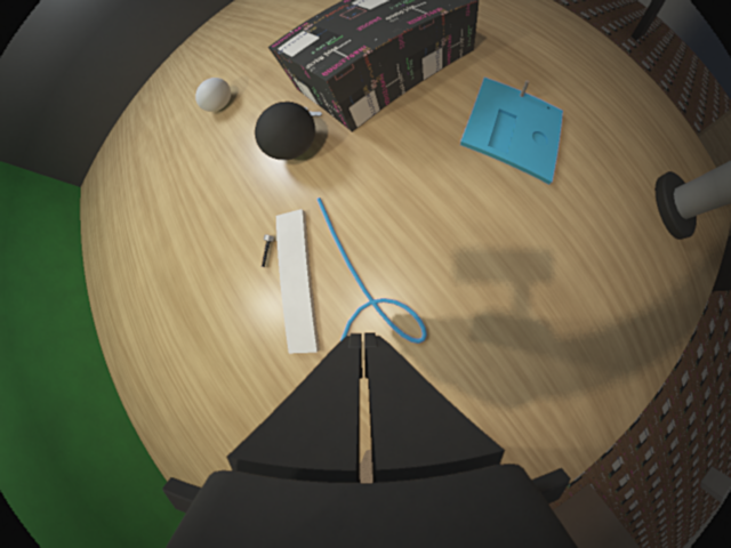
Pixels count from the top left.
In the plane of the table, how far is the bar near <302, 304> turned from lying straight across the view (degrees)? 83°.
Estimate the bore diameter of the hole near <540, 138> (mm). 19 mm.
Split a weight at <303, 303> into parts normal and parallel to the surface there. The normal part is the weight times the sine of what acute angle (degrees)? 90°.
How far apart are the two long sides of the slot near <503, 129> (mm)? 22 mm.
